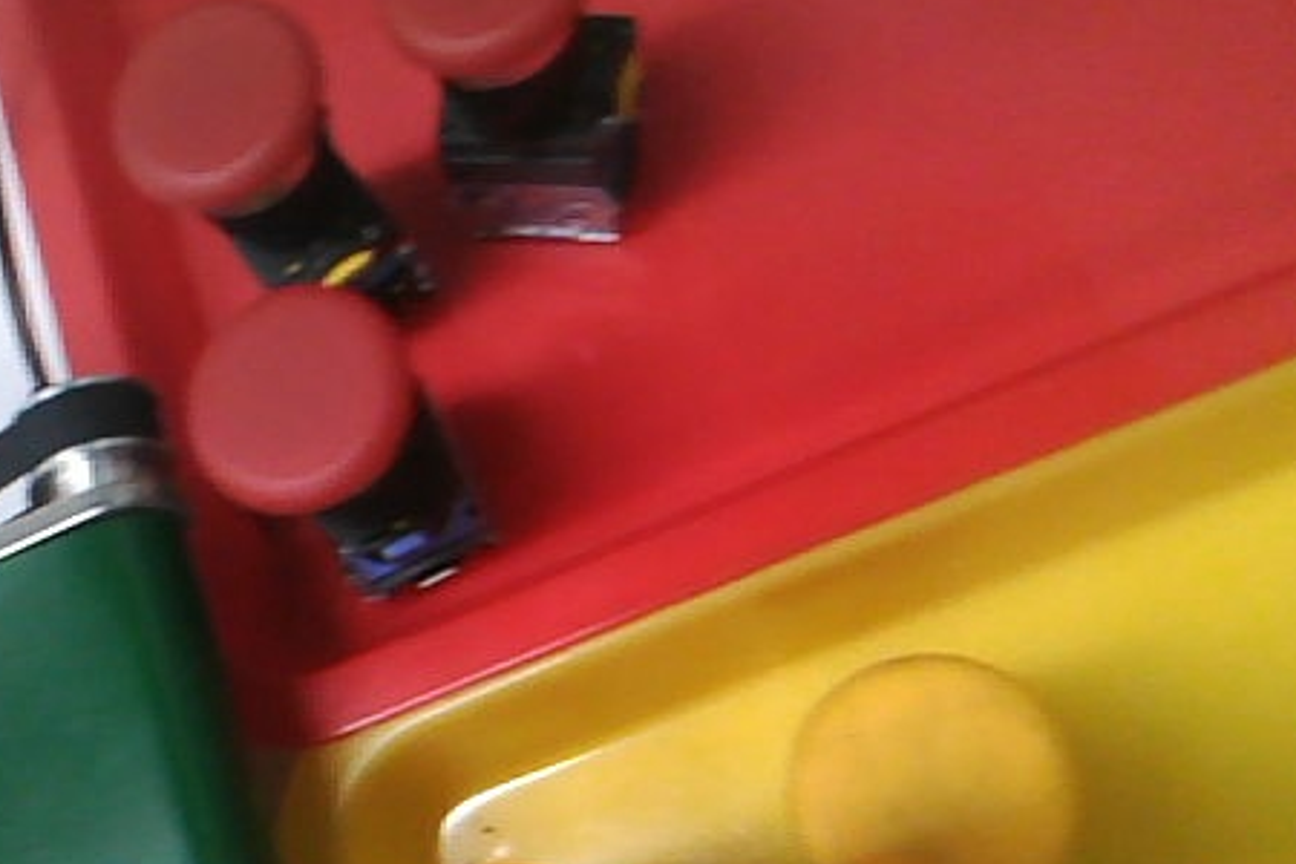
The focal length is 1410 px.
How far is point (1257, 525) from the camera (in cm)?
26.3
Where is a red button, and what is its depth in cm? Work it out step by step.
Location: (300, 393)
Edges: (201, 469), (398, 338)
Apparent size = sqrt((398 - 201)^2 + (469 - 338)^2) = 237 px
True size: about 3.8 cm
Depth = focal length * true size / apparent size = 1410 * 3.8 / 237 = 22.6 cm
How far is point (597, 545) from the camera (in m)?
0.288
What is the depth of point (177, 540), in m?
0.249
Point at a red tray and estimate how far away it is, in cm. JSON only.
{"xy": [960, 223], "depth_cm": 28.5}
